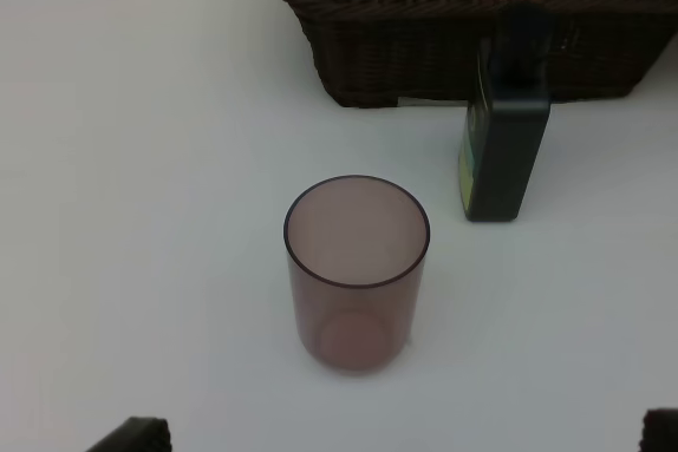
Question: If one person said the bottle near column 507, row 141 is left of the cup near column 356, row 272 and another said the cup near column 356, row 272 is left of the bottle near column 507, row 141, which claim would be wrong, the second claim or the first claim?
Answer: the first claim

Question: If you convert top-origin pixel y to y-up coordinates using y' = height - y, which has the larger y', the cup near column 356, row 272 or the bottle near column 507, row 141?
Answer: the bottle

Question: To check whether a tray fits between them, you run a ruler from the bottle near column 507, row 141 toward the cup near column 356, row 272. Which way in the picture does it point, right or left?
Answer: left

